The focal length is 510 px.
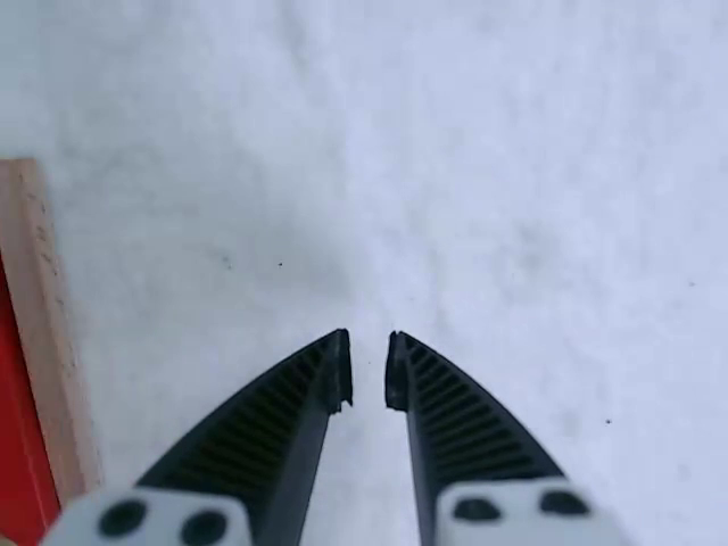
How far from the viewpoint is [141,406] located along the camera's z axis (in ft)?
0.523

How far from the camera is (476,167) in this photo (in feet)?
0.452

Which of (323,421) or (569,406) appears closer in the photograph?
(323,421)

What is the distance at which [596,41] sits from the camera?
5.08 inches

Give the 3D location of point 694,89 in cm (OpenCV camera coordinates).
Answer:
(8.1, -4.7, 13.1)

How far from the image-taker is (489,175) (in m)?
0.138

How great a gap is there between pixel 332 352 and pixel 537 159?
74mm

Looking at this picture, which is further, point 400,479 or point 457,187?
point 400,479

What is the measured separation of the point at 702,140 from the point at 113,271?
6.50 inches

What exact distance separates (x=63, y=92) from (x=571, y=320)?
153mm

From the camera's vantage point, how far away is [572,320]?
14.7 centimetres

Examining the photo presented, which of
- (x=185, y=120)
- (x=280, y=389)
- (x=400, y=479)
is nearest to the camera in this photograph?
(x=280, y=389)

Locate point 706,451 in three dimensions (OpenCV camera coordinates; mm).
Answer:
(100, 54, 156)

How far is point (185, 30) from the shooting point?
0.132 m

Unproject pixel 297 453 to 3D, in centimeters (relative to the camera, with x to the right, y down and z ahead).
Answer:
(-1.4, 3.3, 9.4)

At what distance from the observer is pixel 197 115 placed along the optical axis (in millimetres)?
137

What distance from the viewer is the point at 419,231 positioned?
0.143 m

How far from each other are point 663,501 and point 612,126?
0.380ft

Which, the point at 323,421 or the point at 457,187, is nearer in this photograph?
the point at 323,421

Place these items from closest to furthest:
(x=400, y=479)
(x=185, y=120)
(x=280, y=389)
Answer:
(x=280, y=389), (x=185, y=120), (x=400, y=479)

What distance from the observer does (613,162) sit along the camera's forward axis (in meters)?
0.136

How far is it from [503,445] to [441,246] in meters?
0.065

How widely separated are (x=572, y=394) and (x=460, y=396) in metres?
0.064
